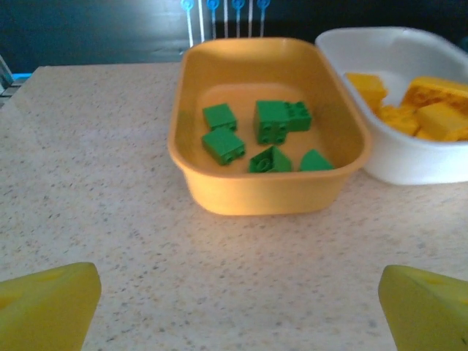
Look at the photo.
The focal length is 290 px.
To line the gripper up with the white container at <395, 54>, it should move 22.2 cm to the right and 4.4 cm up.
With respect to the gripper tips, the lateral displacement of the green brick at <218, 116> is 2.4 cm to the left.
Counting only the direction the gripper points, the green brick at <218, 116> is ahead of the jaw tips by 25.7 cm.
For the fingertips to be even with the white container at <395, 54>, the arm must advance 37.0 cm.
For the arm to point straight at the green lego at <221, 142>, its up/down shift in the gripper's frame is 3.2 cm down.
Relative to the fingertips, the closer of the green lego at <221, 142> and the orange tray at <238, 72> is the green lego.
